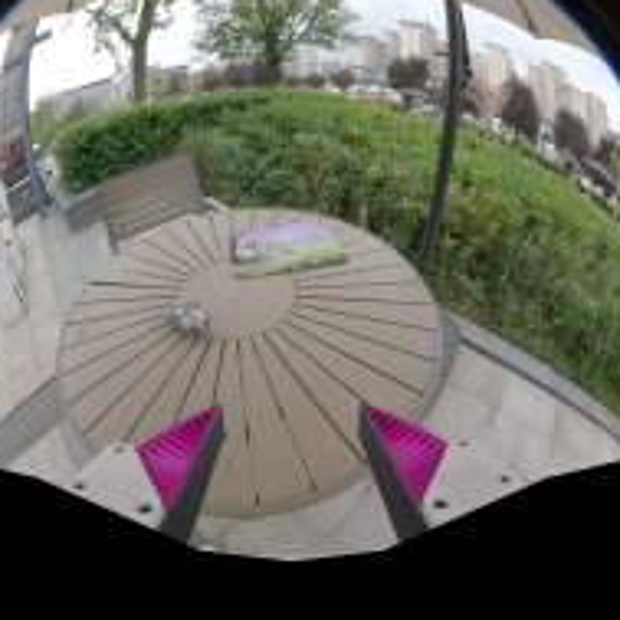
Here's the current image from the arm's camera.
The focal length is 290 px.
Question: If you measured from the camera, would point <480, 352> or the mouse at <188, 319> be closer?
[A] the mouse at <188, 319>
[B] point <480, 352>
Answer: A

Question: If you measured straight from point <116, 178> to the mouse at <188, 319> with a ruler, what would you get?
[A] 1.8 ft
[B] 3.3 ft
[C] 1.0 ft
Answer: B

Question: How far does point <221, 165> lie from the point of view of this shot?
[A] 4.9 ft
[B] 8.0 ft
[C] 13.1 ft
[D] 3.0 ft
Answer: B

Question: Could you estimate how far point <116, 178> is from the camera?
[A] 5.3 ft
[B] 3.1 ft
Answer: B

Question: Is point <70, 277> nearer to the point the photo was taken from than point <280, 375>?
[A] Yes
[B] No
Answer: B

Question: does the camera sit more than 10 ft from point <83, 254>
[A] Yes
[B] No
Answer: B

